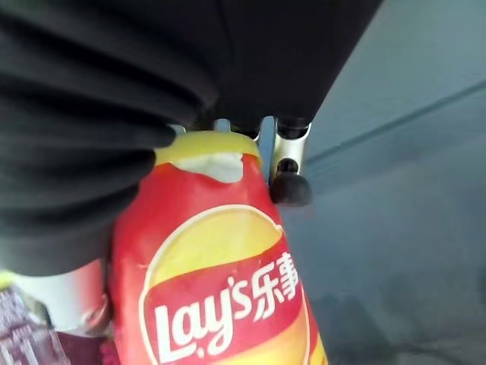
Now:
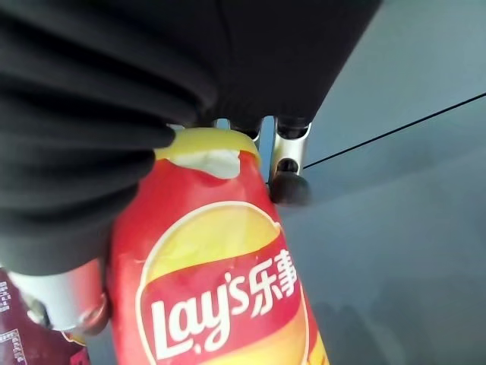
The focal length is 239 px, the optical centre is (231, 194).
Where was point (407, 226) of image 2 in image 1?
[407, 219]
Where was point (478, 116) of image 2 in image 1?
[477, 107]
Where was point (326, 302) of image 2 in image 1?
[330, 293]
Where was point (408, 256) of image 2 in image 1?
[408, 247]
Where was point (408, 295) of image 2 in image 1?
[409, 285]
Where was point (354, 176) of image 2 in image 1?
[354, 171]
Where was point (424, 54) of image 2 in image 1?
[422, 44]
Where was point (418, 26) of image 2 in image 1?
[415, 16]
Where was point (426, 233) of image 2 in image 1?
[426, 224]
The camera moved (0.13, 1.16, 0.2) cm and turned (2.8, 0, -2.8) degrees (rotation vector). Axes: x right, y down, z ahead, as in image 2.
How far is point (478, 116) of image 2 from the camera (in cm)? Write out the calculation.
Same point in image 1: (477, 107)
Lens distortion: small
Corrected for the turn = (477, 107) rotated by (-2.8, 0, 2.8) degrees = (477, 132)
Shift in y = 132 - 116 = 16 px
Pixels from centre = 132 - 194 = -62 px
Depth = (focal length × move down - pixels from centre × move ahead) / shift = (239 × 1.16 - (-62) × 0.2) / 16 = (277.24 - (-12.4)) / 16 = 289.64 / 16 = 18.1 cm
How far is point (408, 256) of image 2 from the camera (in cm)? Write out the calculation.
Same point in image 1: (408, 247)
Lens distortion: small
Corrected for the turn = (408, 247) rotated by (-2.8, 0, 2.8) degrees = (407, 268)
Shift in y = 268 - 256 = 12 px
Pixels from centre = 268 - 194 = 74 px
Depth = (focal length × move down - pixels from centre × move ahead) / shift = (239 × 1.16 - 74 × 0.2) / 12 = (277.24 - 14.8) / 12 = 262.44 / 12 = 21.9 cm
